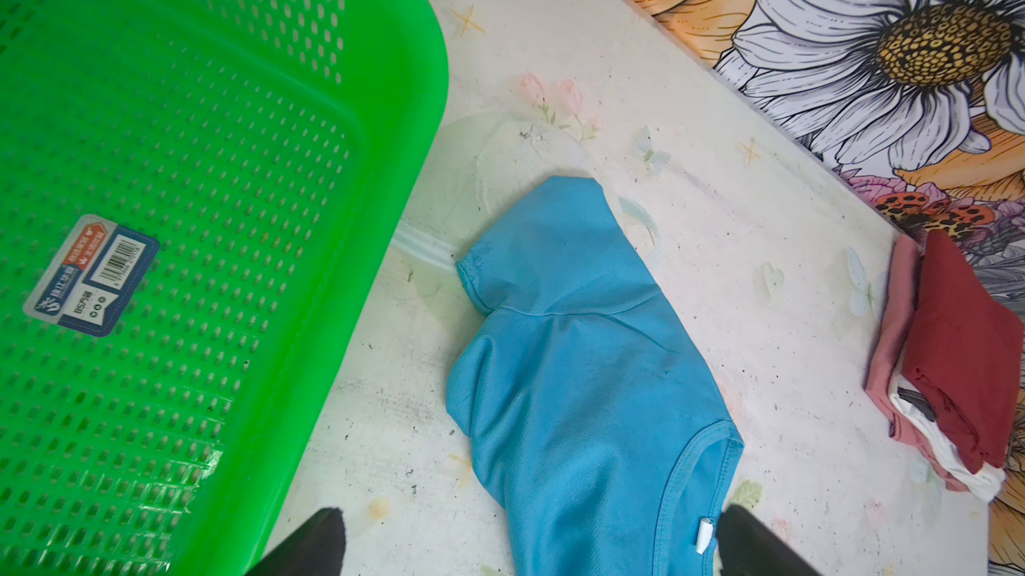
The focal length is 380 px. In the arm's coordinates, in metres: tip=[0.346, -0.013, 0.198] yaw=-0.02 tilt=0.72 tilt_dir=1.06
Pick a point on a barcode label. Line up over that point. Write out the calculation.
Barcode label: pixel (89, 273)
Spot straight below the gripper: (424, 435)
Gap right in the image ~ -0.177 m
Gap up in the image ~ 0.086 m
Image right, in the arm's axes = (cos(yaw), sin(yaw)) = (cos(-0.02), sin(-0.02)) = (1.000, -0.020)
Image up, in the arm's axes = (-sin(yaw), cos(yaw)) = (0.020, 1.000)
Move = gap right * image right + gap up * image up = -0.177 * (1.000, -0.020) + 0.086 * (0.020, 1.000) = (-0.175, 0.090) m
Goal = tip + move = (0.346, -0.013) + (-0.175, 0.090) = (0.171, 0.077) m
Distance to move = sqrt((-0.175)**2 + 0.090**2) = 0.197 m
Lined up before moving (within 0.02 m)? 0.197 >= 0.02, so no
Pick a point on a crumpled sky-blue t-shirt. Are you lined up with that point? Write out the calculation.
Crumpled sky-blue t-shirt: pixel (579, 398)
Spot straight below the gripper: (424, 435)
Gap right in the image ~ 0.105 m
Gap up in the image ~ 0.022 m
Image right, in the arm's axes = (cos(yaw), sin(yaw)) = (cos(-0.02), sin(-0.02)) = (1.000, -0.020)
Image up, in the arm's axes = (-sin(yaw), cos(yaw)) = (0.020, 1.000)
Move = gap right * image right + gap up * image up = 0.105 * (1.000, -0.020) + 0.022 * (0.020, 1.000) = (0.105, 0.020) m
Goal = tip + move = (0.346, -0.013) + (0.105, 0.020) = (0.451, 0.007) m
Distance to move = sqrt(0.105**2 + 0.020**2) = 0.107 m
Lined up (within 0.02 m)? 0.107 >= 0.02, so no
